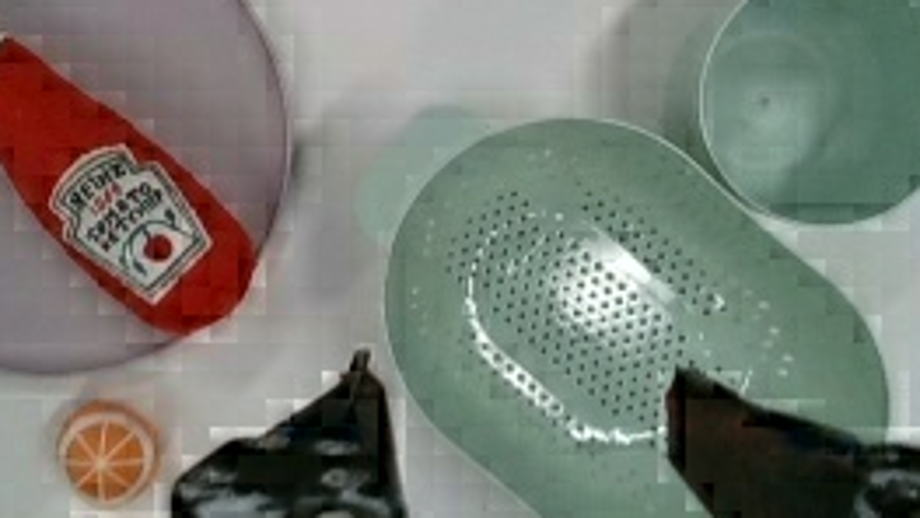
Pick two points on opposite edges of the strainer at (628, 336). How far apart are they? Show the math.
Actual size ≈ 17.8 cm
Edges: (504, 481), (739, 209)
Size in pixels = √((739 − 504)² + (481 − 209)²) = 359 px
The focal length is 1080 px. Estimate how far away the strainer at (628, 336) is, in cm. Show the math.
Depth = focal length × actual size / size in pixels = 1080 × 17.8 / 359 = 53.5 cm
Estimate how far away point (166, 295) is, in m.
0.52
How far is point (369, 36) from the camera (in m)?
0.59
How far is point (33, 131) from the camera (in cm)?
52.2
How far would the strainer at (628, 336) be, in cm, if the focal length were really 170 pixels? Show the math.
Depth = focal length × actual size / size in pixels = 170 × 17.8 / 359 = 8.4 cm
